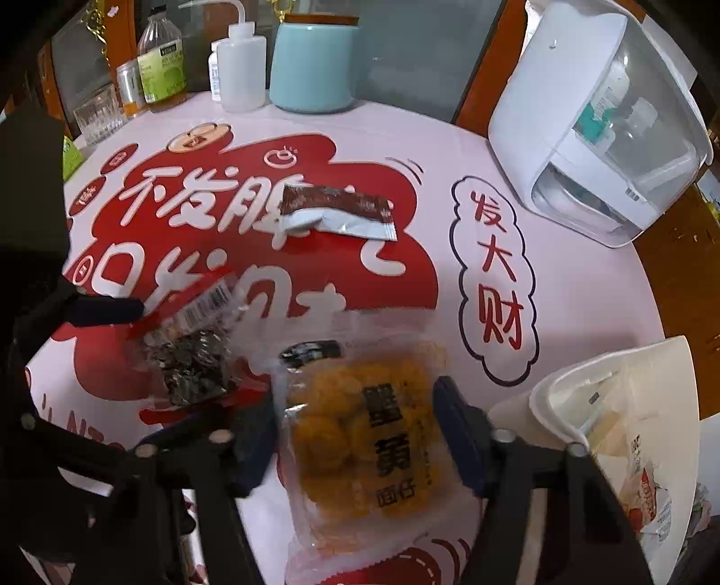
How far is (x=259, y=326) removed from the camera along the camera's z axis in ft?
0.506

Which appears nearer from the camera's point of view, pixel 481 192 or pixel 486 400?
pixel 486 400

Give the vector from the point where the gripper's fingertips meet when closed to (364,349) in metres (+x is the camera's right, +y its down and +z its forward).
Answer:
(0.000, -0.019, -0.011)

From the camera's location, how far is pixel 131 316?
129 mm

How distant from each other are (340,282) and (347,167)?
126mm

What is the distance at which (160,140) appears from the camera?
224 mm

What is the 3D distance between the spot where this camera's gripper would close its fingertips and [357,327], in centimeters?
4.4

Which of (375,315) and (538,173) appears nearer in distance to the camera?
(375,315)

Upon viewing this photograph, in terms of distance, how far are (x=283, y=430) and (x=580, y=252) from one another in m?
0.356

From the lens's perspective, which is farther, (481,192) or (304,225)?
(481,192)

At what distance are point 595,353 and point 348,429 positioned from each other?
0.248m

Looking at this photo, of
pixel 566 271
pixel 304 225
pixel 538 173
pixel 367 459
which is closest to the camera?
pixel 367 459

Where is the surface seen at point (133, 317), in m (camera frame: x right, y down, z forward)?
(-0.145, 0.005, 0.132)

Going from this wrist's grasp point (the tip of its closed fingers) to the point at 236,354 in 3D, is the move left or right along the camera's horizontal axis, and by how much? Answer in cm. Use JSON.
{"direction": "left", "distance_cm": 7.2}

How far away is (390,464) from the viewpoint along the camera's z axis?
0.098 metres

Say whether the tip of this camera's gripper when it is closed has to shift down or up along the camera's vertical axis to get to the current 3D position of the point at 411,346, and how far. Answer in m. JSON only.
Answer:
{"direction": "up", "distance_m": 0.020}

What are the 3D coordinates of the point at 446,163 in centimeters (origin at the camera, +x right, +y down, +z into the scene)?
(9.5, -16.3, 26.4)

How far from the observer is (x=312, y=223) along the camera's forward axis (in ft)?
0.591

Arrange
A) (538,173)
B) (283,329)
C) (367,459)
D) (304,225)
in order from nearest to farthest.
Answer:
1. (367,459)
2. (283,329)
3. (304,225)
4. (538,173)

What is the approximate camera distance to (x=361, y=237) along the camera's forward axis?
195 millimetres

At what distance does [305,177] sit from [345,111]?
0.526ft

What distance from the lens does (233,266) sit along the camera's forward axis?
168 mm

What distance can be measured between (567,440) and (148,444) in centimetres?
14.7

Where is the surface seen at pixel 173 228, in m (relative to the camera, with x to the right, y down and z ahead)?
(-0.148, -0.064, 0.173)

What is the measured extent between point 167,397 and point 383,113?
385mm

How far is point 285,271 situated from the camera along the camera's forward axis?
0.568 feet

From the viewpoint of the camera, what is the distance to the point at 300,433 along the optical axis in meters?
0.097
